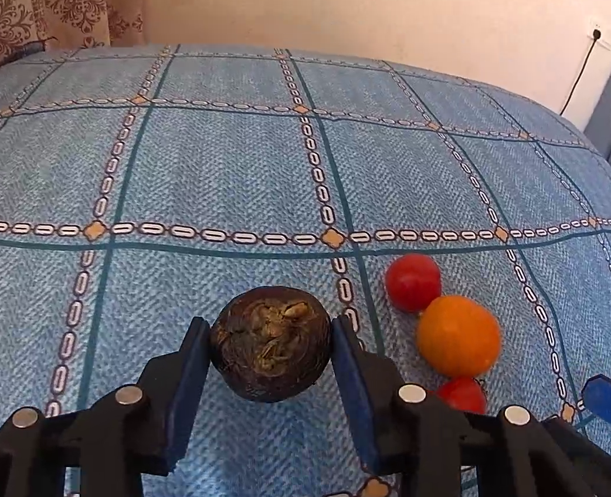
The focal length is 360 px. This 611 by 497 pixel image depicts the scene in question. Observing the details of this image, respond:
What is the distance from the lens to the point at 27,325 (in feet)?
0.41

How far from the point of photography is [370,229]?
20.5 cm

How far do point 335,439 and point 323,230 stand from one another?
0.11 meters

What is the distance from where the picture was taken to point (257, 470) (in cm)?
11.6

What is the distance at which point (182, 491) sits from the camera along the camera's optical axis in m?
0.10

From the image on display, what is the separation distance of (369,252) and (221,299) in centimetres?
8.3

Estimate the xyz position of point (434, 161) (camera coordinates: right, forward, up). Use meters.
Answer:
(0.100, 0.260, 0.065)

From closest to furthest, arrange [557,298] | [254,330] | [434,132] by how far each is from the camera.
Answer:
[254,330] → [557,298] → [434,132]

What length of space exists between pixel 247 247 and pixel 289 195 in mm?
46

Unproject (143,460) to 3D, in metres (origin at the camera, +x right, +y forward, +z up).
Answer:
(-0.033, 0.061, -0.046)

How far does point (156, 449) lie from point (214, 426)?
65 millimetres

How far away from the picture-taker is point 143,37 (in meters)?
0.82

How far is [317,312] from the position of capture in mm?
117

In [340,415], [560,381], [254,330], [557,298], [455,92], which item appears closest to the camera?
[254,330]

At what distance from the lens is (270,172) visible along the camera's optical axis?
0.708 ft

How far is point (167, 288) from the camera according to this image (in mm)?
153

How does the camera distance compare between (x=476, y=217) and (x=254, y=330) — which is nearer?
(x=254, y=330)

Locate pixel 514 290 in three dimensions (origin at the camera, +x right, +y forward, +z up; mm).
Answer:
(132, 198, -27)

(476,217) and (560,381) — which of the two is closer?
(560,381)

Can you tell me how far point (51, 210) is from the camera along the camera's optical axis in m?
0.16

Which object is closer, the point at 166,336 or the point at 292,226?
the point at 166,336

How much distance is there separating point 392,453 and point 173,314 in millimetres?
112

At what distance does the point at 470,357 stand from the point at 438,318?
0.89 inches
